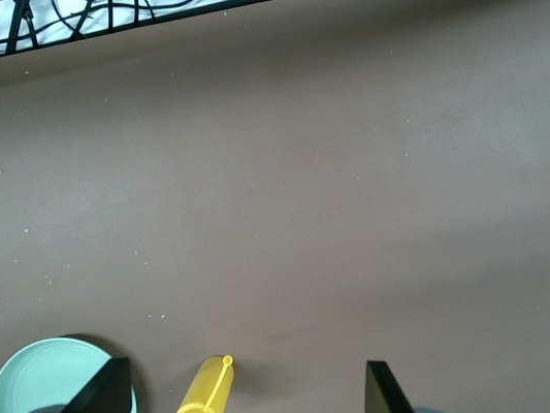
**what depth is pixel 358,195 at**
Estimated at 0.542 metres.

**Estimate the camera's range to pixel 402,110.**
Estimated at 0.541 metres.

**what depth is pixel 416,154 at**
The camera is 0.540 metres from pixel 416,154.

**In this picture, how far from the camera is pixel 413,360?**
About 0.539 metres.

